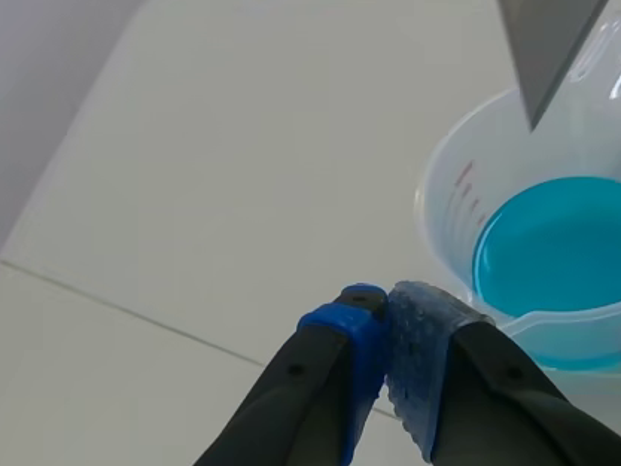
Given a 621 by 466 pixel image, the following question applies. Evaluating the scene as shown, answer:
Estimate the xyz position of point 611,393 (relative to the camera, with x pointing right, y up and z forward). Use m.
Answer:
(0.120, -0.064, 0.223)

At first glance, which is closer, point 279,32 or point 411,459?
point 411,459

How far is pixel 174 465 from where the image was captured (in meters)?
0.295

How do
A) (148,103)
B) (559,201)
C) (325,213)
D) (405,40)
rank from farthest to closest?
(148,103)
(405,40)
(325,213)
(559,201)

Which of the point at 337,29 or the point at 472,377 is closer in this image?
the point at 472,377

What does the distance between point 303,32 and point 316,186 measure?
125mm

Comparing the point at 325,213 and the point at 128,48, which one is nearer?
the point at 325,213

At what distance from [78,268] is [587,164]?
31.4 centimetres

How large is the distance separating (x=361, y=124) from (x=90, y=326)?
0.207 meters

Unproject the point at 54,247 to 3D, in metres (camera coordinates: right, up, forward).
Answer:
(-0.178, -0.011, 0.414)

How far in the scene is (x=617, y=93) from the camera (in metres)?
0.205

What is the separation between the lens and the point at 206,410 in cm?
30.2

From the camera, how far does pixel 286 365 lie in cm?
8.3

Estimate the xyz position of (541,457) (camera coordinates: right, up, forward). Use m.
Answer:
(0.026, -0.025, 0.063)

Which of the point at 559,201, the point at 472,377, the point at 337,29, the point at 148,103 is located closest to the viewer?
the point at 472,377

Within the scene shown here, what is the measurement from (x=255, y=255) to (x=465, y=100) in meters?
0.143

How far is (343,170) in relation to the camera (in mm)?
335

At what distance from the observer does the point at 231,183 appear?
14.48 inches

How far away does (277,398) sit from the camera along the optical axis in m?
0.076

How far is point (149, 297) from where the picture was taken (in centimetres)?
35.5

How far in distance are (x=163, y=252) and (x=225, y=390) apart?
0.349 feet

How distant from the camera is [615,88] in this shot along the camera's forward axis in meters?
0.205

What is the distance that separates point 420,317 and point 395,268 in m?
0.203
